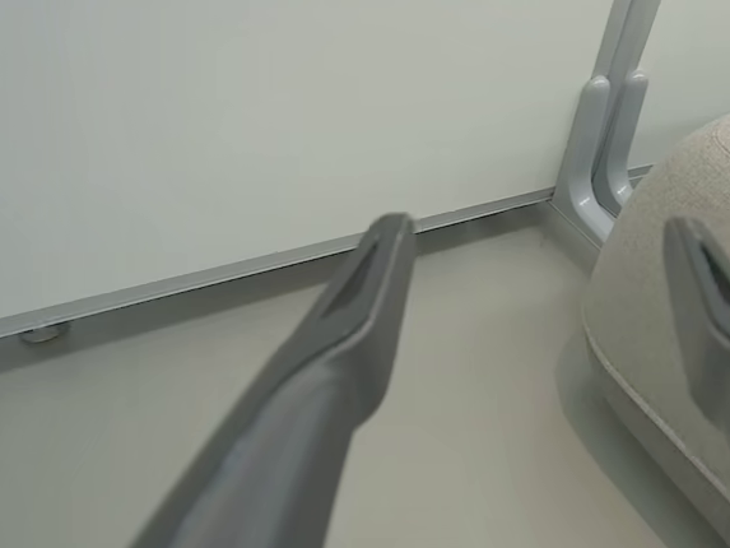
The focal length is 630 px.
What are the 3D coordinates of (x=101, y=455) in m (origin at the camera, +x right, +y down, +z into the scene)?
(-0.201, 0.141, 0.565)

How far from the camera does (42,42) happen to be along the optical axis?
43.6 cm

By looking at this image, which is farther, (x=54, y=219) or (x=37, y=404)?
(x=37, y=404)

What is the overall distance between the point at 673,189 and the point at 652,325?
10.6cm

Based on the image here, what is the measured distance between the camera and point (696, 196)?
1.305 ft

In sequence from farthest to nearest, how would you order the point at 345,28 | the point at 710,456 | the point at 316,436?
the point at 345,28
the point at 710,456
the point at 316,436

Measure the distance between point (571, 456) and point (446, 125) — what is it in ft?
1.13

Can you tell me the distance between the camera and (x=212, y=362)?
63.5 centimetres

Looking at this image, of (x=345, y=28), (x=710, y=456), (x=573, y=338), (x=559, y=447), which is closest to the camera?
(x=710, y=456)

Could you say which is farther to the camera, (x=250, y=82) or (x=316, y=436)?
(x=250, y=82)

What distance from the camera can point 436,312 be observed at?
2.280 feet

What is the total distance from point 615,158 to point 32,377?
2.140ft

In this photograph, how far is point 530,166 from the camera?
2.345ft

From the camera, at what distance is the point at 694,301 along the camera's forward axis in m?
0.08

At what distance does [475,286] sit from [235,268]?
0.872 ft

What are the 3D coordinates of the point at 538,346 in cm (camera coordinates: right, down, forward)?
(18.7, 8.0, 66.4)

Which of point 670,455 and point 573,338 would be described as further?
point 573,338

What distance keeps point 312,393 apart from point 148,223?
1.689 feet

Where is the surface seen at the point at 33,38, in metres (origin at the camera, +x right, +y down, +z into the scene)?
(-0.206, -0.150, 0.433)

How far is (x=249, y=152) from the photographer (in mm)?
551

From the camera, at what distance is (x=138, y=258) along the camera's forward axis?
1.902 ft

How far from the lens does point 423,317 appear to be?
68.6 cm

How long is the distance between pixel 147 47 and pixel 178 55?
21mm
